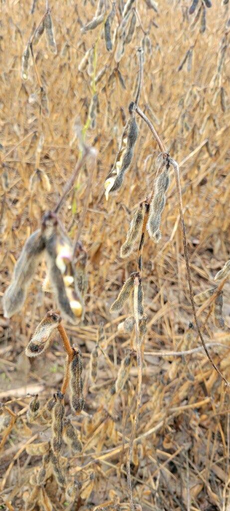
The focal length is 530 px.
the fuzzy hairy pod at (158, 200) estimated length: 4.8 centimeters
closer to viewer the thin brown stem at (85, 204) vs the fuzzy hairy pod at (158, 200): the thin brown stem
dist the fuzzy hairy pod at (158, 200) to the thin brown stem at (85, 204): 7.9 centimeters
